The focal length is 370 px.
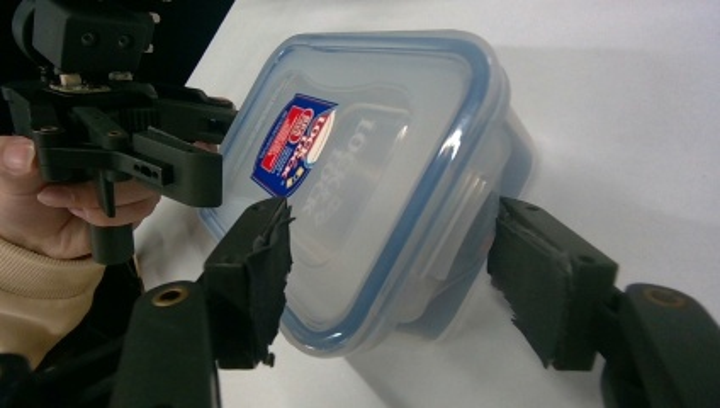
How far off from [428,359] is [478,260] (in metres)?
0.038

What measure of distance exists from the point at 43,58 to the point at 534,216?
0.245 metres

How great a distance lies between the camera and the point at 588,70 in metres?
0.124

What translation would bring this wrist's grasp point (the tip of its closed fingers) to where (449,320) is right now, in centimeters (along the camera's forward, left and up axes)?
(1.2, -2.1, -3.3)

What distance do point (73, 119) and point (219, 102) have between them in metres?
0.077

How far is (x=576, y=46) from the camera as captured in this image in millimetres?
130

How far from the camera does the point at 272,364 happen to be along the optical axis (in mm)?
171

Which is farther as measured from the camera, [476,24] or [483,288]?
[476,24]

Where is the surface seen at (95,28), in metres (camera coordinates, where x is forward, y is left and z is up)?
(0.191, 0.137, 0.092)

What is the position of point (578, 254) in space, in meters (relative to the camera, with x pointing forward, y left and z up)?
(0.068, -0.041, -0.009)

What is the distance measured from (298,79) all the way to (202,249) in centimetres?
15.5

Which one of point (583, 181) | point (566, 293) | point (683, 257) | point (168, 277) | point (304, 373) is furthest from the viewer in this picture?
point (168, 277)

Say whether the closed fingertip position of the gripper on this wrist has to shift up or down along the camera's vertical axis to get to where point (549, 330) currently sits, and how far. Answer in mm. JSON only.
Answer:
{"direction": "down", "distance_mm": 19}

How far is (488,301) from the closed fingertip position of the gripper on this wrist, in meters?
0.041

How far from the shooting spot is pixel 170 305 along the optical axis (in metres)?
0.059

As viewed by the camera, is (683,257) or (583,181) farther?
(583,181)

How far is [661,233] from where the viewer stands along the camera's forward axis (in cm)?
9.6

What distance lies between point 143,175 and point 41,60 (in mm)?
107

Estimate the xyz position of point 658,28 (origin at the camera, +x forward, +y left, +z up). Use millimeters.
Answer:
(115, -93, 55)

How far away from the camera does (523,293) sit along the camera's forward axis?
0.272 feet

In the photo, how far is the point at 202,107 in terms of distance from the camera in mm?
214

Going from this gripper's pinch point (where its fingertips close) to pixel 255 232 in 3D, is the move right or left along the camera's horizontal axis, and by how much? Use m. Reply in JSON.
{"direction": "left", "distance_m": 0.030}

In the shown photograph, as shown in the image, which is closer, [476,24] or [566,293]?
[566,293]

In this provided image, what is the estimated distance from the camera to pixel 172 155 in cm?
14.7

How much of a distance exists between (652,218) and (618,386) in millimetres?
56

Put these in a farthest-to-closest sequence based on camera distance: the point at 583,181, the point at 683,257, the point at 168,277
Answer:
the point at 168,277
the point at 583,181
the point at 683,257

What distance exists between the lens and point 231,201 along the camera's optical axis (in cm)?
17.3
